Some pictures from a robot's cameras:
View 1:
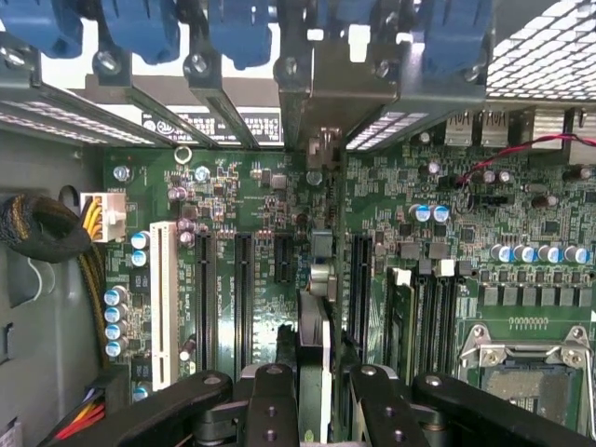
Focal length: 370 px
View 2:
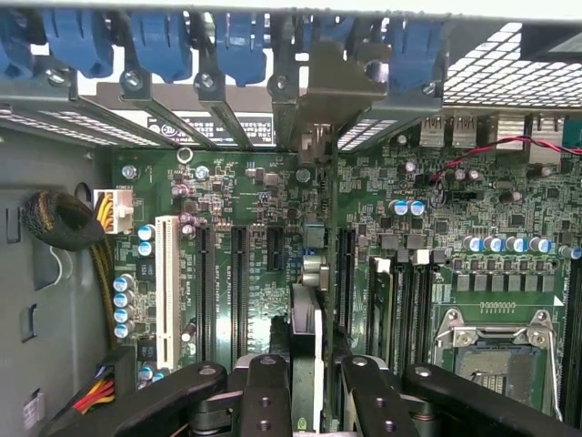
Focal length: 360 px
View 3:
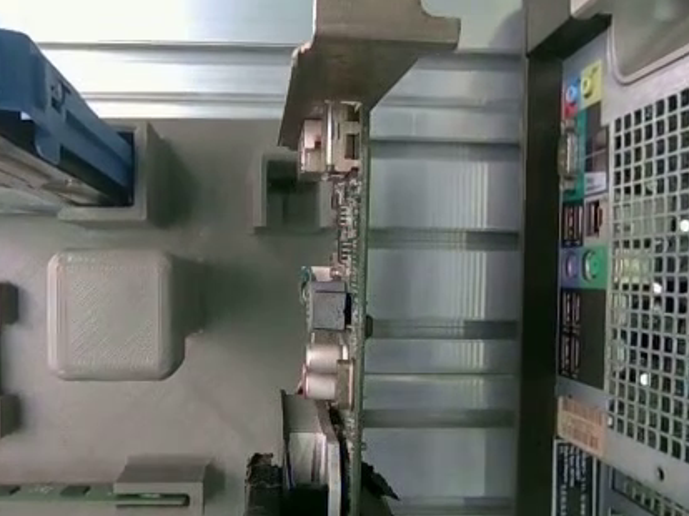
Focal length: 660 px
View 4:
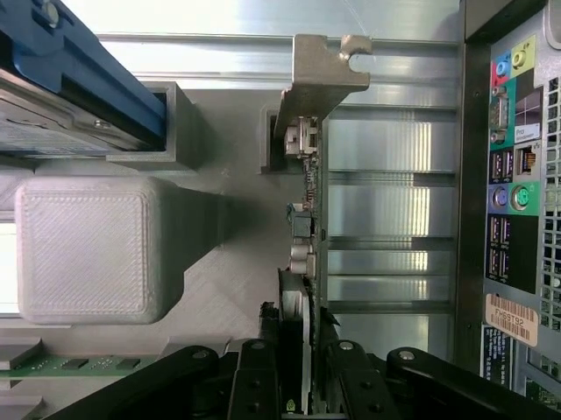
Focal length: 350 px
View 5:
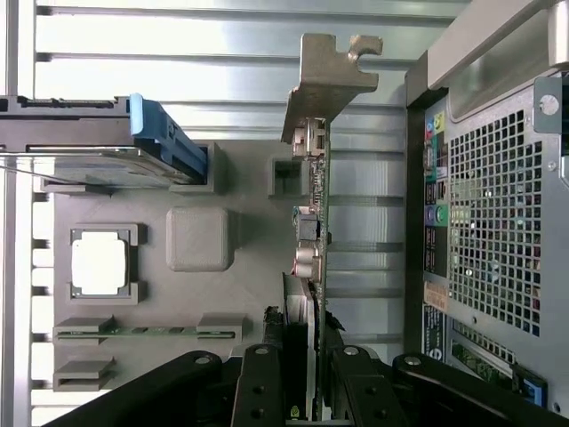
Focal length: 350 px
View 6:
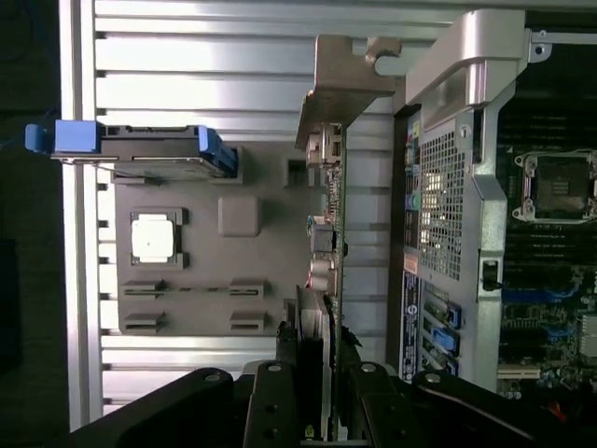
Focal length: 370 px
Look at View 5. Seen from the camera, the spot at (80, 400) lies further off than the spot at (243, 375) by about 8.2 in.
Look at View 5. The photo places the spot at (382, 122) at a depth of 12.0 in.
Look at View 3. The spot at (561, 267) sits 11.1 in from the camera.
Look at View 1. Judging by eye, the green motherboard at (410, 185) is 7.6 in from the camera.
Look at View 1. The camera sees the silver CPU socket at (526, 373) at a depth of 7.9 in.
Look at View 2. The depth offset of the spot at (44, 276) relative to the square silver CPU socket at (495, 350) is -2.2 in.
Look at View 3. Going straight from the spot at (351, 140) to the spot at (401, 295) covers 6.6 in.
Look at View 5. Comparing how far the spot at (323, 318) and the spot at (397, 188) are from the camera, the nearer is the spot at (323, 318).
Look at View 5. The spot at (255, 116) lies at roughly 11.9 in from the camera.
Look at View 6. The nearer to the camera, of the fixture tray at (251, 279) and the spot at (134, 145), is the spot at (134, 145).
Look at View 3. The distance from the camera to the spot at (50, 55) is 11.0 in.
